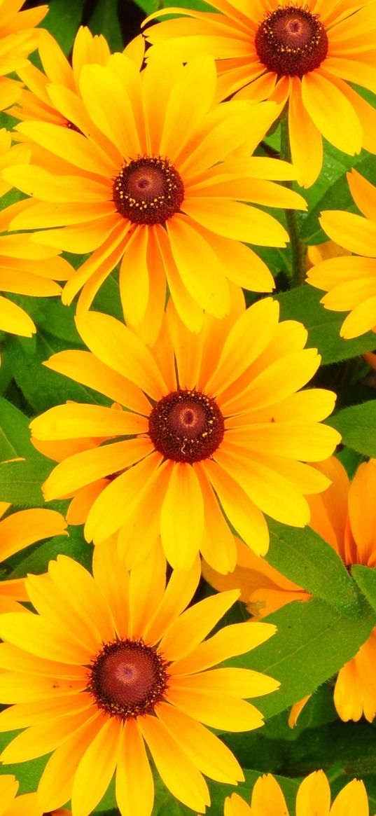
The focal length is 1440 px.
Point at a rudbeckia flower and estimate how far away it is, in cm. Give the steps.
Location: (192, 431)
Opposite edges: (40, 449), (334, 402)
Apparent span = sqrt((334 - 40)^2 + (449 - 402)^2) = 298 px
True span ≈ 7.1 cm
Distance from the camera = focal length * true span / apparent span = 1440 * 7.1 / 298 = 34.3 cm
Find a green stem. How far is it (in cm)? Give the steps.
Location: (292, 214)
Opposite edges: (282, 117), (300, 285)
Apparent span = sqrt((300 - 282)^2 + (285 - 117)^2) = 169 px
True span ≈ 4.9 cm
Distance from the camera = focal length * true span / apparent span = 1440 * 4.9 / 169 = 41.8 cm
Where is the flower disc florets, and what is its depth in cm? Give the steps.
Location: (127, 678)
Opposite edges: (104, 710), (151, 646)
Apparent span = sqrt((151 - 104)^2 + (710 - 646)^2) = 79 px
True span ≈ 1.9 cm
Distance from the camera = focal length * true span / apparent span = 1440 * 1.9 / 79 = 34.6 cm
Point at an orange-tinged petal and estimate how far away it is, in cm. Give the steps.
Location: (94, 466)
Opposite edges: (43, 489), (149, 441)
Apparent span = sqrt((149 - 43)^2 + (489 - 441)^2) = 116 px
True span ≈ 2.8 cm
Distance from the camera = focal length * true span / apparent span = 1440 * 2.8 / 116 = 34.8 cm
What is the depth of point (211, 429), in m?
0.347
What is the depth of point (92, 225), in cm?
35.0
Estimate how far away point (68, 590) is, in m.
0.350
